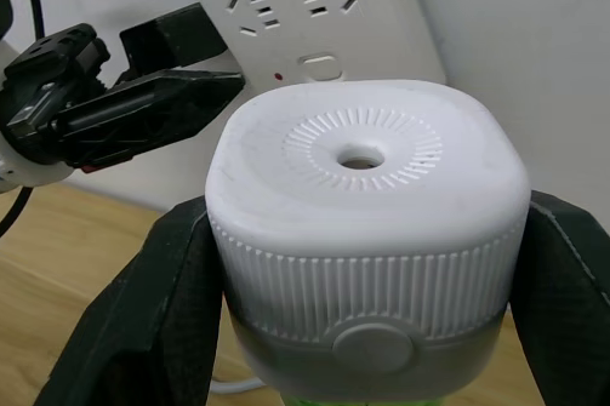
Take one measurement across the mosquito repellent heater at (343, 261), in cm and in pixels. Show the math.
Physical span ~ 4.9 cm
Edges: (221, 261), (516, 261)
Span in pixels = 516 - 221 = 295 px
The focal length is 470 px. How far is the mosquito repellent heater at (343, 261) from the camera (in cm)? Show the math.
Depth = focal length * physical span / span in pixels = 470 * 4.9 / 295 = 7.8 cm
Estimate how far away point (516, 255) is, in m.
0.080
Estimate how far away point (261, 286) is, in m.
0.075
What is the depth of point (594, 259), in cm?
6.8
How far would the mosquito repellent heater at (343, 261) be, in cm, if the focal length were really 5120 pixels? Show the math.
Depth = focal length * physical span / span in pixels = 5120 * 4.9 / 295 = 85.0 cm
